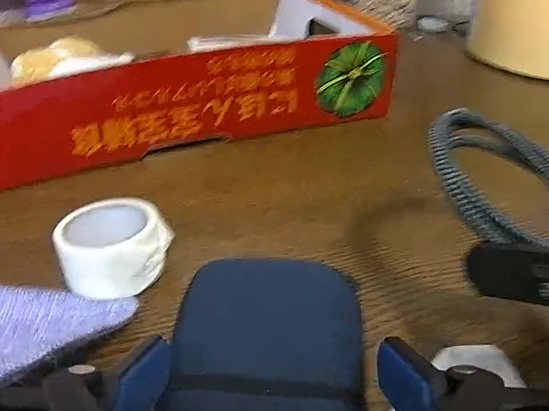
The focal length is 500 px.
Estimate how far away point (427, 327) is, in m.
0.207
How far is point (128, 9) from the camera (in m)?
0.456
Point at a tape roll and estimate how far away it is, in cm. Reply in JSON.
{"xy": [112, 257], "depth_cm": 20.7}
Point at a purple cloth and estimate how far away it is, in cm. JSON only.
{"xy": [12, 340], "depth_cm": 19.1}
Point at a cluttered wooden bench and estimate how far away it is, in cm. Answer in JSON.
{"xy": [298, 188], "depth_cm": 29.4}
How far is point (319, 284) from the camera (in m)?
0.182
